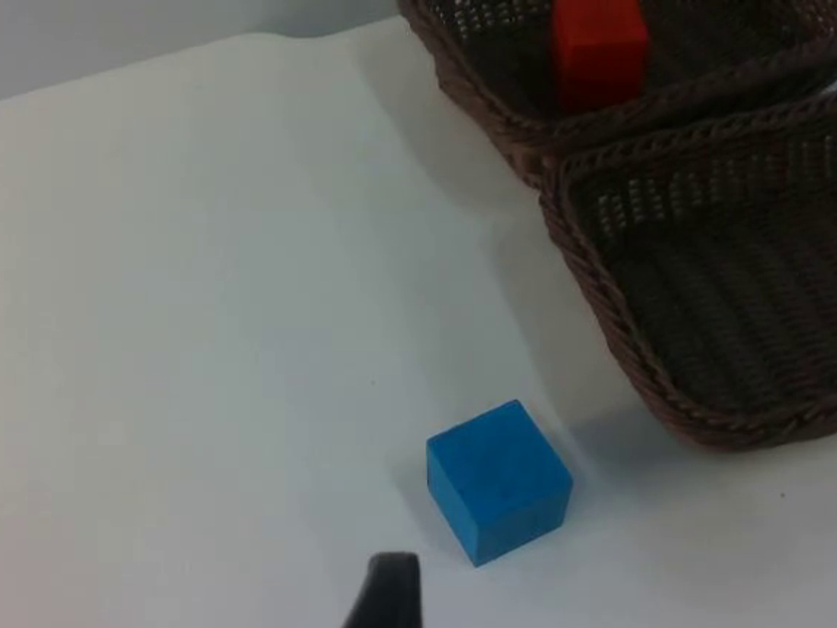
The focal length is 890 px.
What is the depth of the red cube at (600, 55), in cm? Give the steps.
True size ≈ 5.5 cm
Opposite edges: (553, 55), (647, 55)
Size in pixels = 647 − 553 = 94 px
Distance from the camera = focal length × true size / size in pixels = 890 × 5.5 / 94 = 52.1 cm
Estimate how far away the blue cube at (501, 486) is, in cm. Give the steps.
True size ≈ 6.6 cm
Opposite edges: (468, 421), (529, 541)
Size in pixels = √((529 − 468)² + (541 − 421)²) = 135 px
Distance from the camera = focal length × true size / size in pixels = 890 × 6.6 / 135 = 43.5 cm
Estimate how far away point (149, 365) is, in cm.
50.8
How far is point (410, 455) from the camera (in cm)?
46.6
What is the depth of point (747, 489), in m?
0.445
